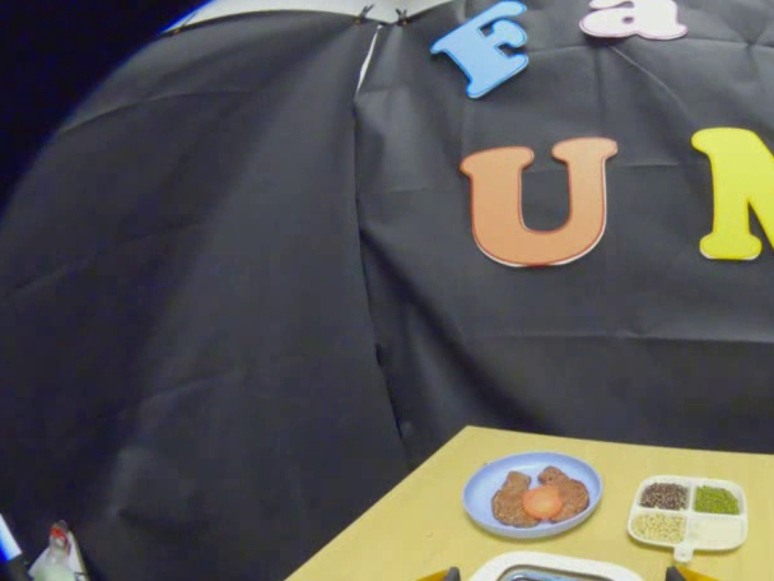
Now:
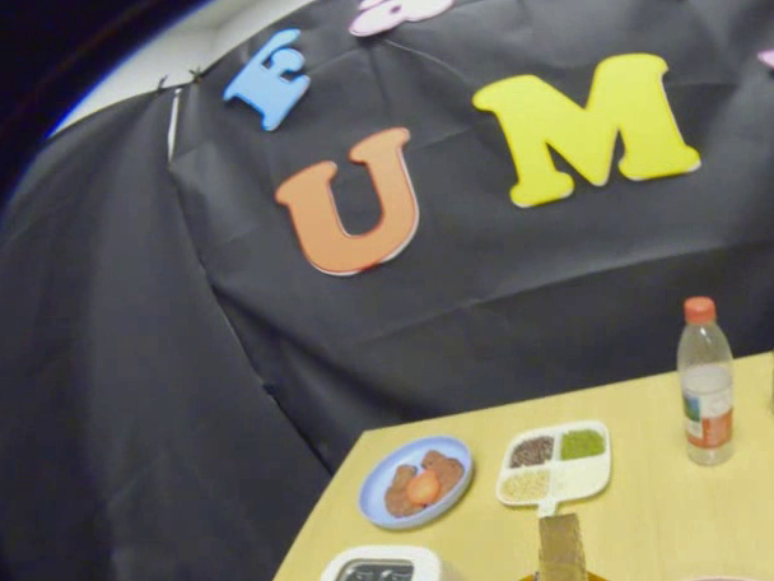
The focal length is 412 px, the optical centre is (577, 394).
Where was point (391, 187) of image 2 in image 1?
[584, 195]
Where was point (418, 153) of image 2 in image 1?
[620, 171]
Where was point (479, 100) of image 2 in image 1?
[697, 139]
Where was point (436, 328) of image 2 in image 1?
[585, 348]
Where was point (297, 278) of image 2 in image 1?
[455, 251]
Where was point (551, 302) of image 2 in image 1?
[708, 356]
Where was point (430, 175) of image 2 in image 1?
[626, 196]
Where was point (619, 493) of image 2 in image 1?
[751, 553]
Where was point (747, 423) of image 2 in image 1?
out of view
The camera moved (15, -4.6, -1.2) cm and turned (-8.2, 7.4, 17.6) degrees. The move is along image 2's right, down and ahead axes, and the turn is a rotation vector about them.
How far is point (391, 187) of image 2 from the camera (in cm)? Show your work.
Same point in image 1: (584, 195)
Lens distortion: too large to triangulate
Depth ≈ 63.4 cm
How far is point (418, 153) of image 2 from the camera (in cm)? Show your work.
Same point in image 1: (620, 171)
Lens distortion: too large to triangulate
Depth ≈ 60.2 cm
